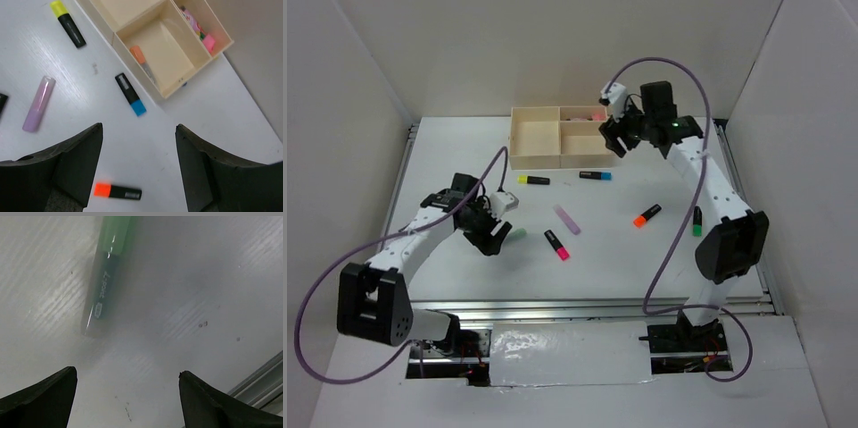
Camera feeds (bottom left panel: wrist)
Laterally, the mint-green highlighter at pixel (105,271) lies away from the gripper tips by 18 millimetres to the left.
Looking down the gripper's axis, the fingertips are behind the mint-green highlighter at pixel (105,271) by 78 millimetres.
